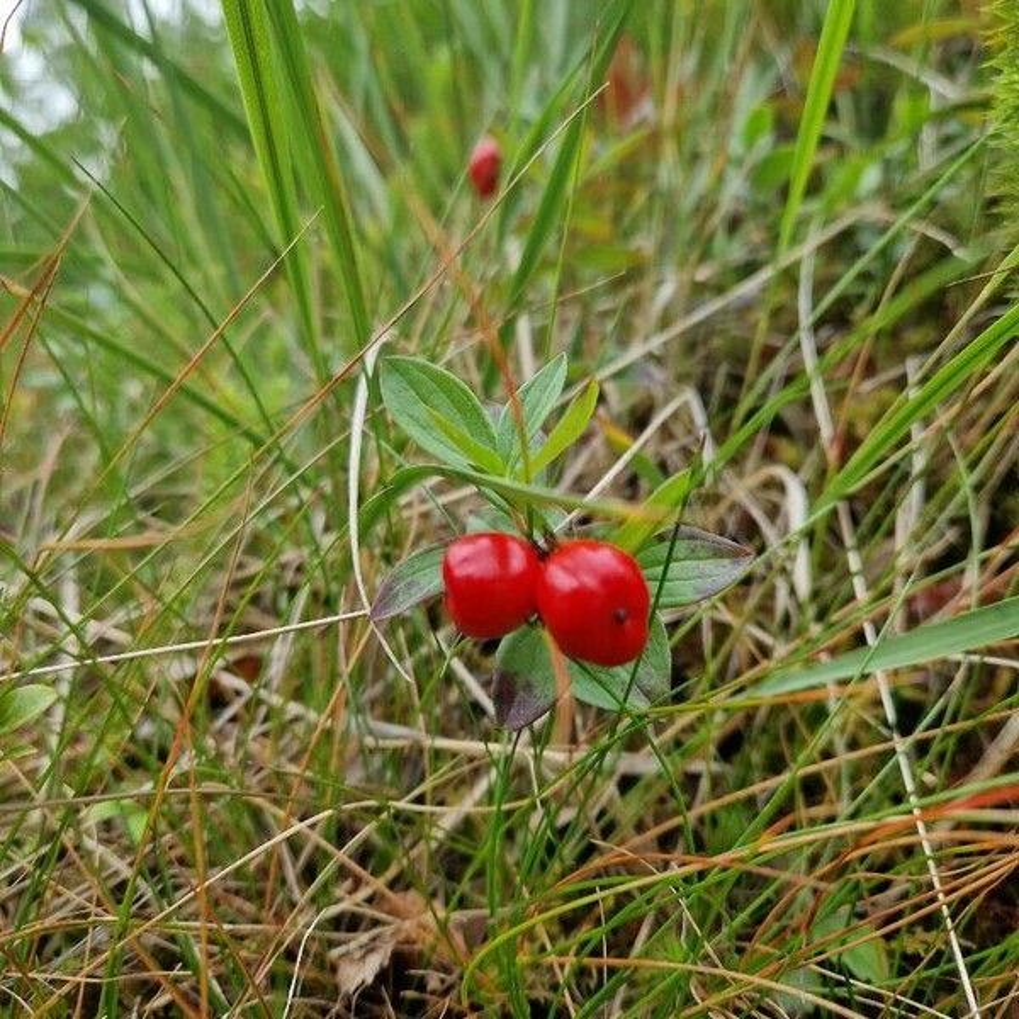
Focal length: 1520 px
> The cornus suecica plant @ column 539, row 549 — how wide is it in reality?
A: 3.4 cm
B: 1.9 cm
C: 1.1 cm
A
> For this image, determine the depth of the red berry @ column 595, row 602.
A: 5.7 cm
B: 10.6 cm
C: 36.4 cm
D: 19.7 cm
B
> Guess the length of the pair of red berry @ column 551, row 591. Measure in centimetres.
1.5 cm
